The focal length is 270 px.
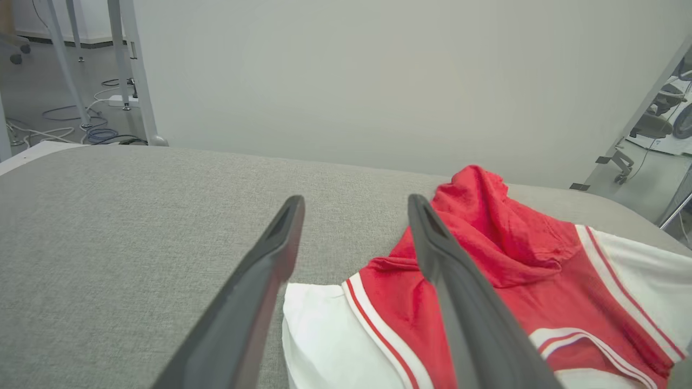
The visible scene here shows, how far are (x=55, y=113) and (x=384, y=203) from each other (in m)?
1.676

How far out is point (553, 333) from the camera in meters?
0.213

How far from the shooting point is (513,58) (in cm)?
55.9

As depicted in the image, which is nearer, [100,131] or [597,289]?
[597,289]

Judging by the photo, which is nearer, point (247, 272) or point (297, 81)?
point (247, 272)

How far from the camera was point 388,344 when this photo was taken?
6.96 inches

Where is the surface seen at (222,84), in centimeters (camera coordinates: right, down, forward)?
(-27.0, -22.6, 57.7)

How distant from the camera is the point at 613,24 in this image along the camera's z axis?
0.517 metres

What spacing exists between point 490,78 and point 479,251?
19.16 inches

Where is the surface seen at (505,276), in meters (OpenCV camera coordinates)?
(0.157, 0.088, 0.253)

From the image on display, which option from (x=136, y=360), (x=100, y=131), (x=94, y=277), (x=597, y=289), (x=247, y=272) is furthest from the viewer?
(x=100, y=131)

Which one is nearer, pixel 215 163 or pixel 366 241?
pixel 366 241

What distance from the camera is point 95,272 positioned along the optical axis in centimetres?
20.6

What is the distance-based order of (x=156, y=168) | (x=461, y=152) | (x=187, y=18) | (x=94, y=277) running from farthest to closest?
1. (x=461, y=152)
2. (x=187, y=18)
3. (x=156, y=168)
4. (x=94, y=277)

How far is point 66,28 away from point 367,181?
3.002 meters

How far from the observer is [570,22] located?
0.519 m

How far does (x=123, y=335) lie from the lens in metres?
0.173

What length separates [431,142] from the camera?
2.178ft

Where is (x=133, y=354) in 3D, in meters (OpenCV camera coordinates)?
(-0.138, 0.111, 0.165)

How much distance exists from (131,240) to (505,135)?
2.479 ft

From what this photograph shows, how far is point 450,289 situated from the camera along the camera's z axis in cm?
6.8

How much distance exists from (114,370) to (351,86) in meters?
0.568

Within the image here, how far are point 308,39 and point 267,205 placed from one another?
1.292 ft
